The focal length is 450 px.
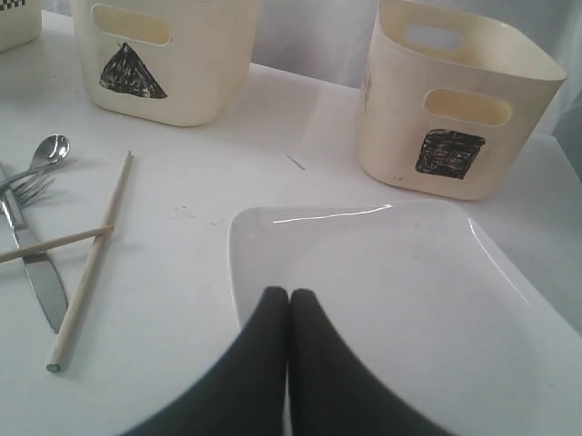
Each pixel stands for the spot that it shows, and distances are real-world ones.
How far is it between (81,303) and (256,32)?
55.6cm

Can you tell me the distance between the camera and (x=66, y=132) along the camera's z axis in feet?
1.513

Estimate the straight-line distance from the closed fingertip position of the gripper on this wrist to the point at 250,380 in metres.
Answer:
0.047

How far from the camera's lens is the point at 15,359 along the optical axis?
0.262 meters

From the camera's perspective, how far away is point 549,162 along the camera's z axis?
604 mm

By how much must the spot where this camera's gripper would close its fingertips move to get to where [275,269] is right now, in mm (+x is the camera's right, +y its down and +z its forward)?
(-11, 24, 235)

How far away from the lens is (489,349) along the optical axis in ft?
1.074

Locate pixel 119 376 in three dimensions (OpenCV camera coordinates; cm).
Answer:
(-10.0, 10.4, 26.4)

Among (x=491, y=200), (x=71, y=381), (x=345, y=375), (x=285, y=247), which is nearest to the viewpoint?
(x=345, y=375)

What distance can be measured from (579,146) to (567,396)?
53.4cm

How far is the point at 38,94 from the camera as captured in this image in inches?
20.29

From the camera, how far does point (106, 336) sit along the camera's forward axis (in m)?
0.283

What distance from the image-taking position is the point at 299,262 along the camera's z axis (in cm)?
36.6

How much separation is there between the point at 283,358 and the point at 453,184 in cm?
42.7

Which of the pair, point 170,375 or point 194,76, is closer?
point 170,375

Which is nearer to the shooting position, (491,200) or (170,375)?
(170,375)

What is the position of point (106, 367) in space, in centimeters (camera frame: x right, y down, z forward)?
(-10.8, 10.0, 26.8)

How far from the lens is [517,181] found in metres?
0.546

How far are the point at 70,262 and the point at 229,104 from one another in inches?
12.53

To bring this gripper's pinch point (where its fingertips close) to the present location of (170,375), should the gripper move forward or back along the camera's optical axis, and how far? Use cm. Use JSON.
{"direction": "forward", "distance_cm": 15.0}

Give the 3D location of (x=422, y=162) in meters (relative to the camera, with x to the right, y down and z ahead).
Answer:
(0.135, -0.038, 0.459)

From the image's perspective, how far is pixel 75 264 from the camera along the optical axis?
323 millimetres

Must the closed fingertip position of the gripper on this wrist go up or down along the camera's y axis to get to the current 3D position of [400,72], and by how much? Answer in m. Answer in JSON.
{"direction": "up", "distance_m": 0.147}

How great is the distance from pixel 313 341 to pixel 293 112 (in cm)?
52.7

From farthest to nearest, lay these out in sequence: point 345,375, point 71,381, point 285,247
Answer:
1. point 285,247
2. point 71,381
3. point 345,375

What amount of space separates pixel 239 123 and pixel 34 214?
0.844 ft

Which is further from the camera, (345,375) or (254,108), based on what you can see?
(254,108)
